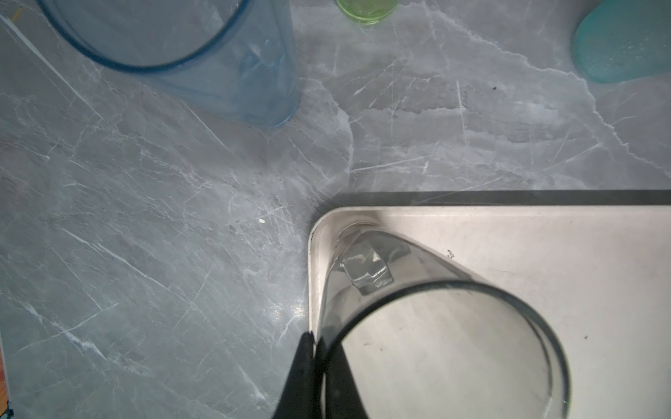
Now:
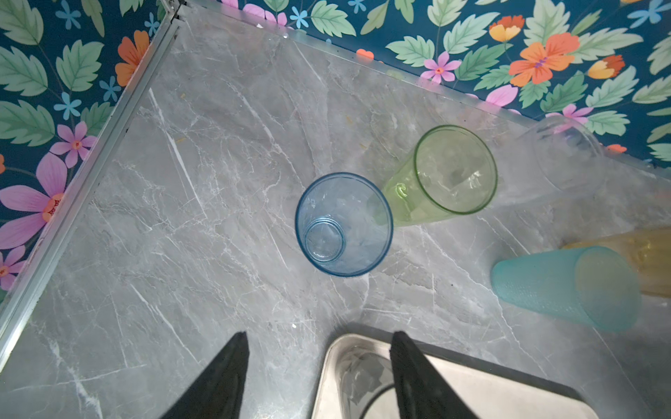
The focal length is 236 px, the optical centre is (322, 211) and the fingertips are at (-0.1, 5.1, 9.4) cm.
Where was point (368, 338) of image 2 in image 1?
[363, 207]
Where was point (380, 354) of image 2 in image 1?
[389, 224]
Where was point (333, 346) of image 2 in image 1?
[314, 231]
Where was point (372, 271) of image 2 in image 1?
[353, 112]
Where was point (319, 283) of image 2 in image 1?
[278, 156]
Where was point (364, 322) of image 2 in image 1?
[356, 189]
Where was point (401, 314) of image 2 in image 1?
[411, 161]
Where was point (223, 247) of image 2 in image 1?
[138, 149]
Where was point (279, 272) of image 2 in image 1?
[219, 158]
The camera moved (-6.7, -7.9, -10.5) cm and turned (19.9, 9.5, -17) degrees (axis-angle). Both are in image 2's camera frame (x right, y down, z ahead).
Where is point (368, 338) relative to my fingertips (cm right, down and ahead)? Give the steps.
Same point in image 1: (363, 207)
Lens distortion: small
With the camera's turn undone = (363, 207) rotated by (-19.9, -9.5, 17) degrees = (312, 297)
Shift in x = 312 - 368 = -56 px
Pixels from centre = 312 - 322 = -10 px
Depth = (focal length * move right - pixels from centre * move ahead) / shift = (236 * (-6.7) - (-10) * (-10.5)) / (-56) = (-1581.2 - 105) / (-56) = -1686.2 / (-56) = 30.1 cm
Right of the camera ~ 5.9 cm
Down from the camera ~ 15.2 cm
From the fingertips = (right, down, depth) - fingertips = (5.9, 15.2, 30.1) - (-0.1, 5.1, 9.4) = (6.0, 10.1, 20.7) cm
Between the fingers? no
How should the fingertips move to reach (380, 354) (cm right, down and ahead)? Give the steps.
Same point in image 1: (389, 224)
Lens distortion: small
With the camera's turn undone = (389, 224) rotated by (-19.9, -9.5, 17) degrees = (333, 324)
Shift in x = 333 - 380 = -47 px
Pixels from centre = 333 - 322 = 11 px
Depth = (focal length * move right - pixels from centre * move ahead) / shift = (236 * (-6.7) - 11 * (-10.5)) / (-47) = (-1581.2 - (-115.5)) / (-47) = -1465.7 / (-47) = 31.2 cm
Right of the camera ~ 7.7 cm
Down from the camera ~ 17.7 cm
From the fingertips = (right, down, depth) - fingertips = (7.7, 17.7, 31.2) - (-0.1, 5.1, 9.4) = (7.8, 12.6, 21.8) cm
Between the fingers? no
